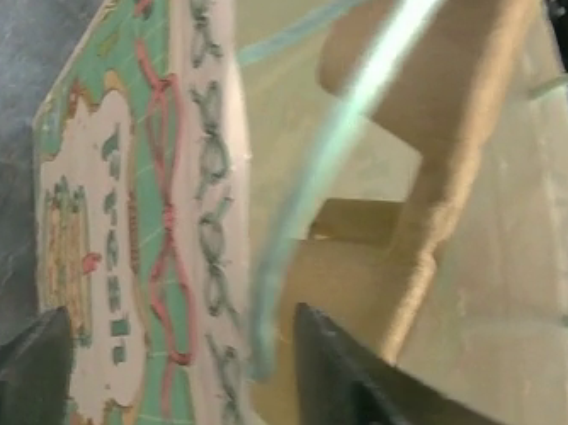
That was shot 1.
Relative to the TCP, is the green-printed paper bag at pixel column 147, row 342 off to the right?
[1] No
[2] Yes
1
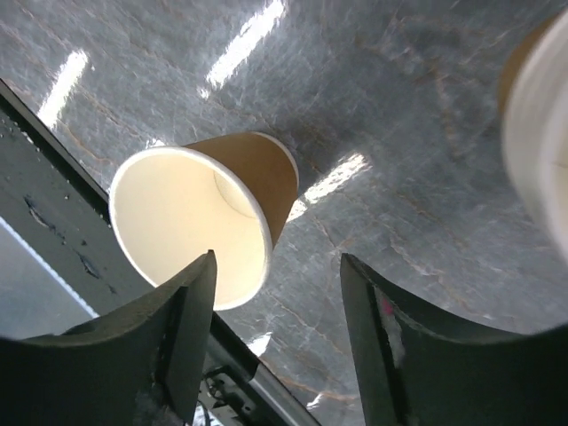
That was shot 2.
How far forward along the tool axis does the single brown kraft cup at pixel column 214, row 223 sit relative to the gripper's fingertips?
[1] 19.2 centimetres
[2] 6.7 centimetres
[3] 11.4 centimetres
2
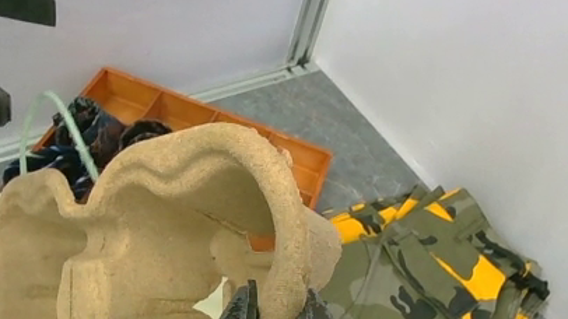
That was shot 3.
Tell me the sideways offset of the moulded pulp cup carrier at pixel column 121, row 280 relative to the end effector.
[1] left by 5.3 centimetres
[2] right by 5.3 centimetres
1
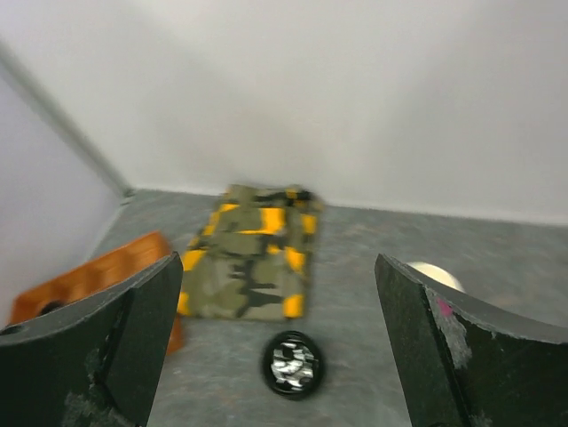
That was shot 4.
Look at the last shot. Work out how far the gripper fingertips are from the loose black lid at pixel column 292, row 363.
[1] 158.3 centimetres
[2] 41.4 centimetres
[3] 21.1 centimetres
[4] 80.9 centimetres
2
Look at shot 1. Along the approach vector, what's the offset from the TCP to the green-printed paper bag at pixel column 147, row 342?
2.4 centimetres
